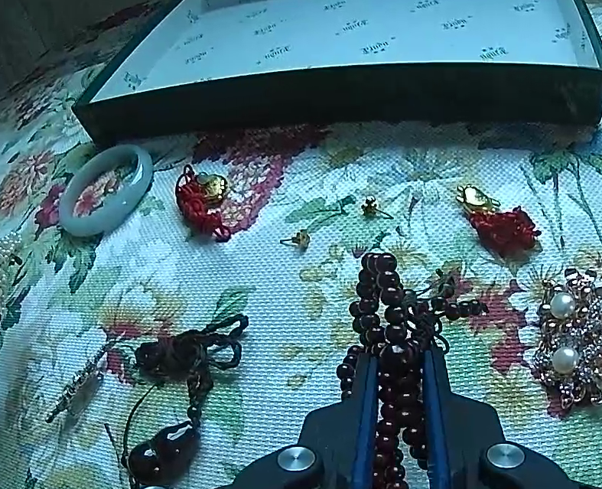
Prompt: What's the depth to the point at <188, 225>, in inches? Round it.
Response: 9 inches

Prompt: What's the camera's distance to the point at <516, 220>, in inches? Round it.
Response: 6 inches

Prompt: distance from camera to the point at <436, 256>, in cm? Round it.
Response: 18 centimeters

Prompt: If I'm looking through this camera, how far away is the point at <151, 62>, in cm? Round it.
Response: 37 centimeters

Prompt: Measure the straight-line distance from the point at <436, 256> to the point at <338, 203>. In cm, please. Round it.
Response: 5 centimeters

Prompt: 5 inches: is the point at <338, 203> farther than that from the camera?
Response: yes

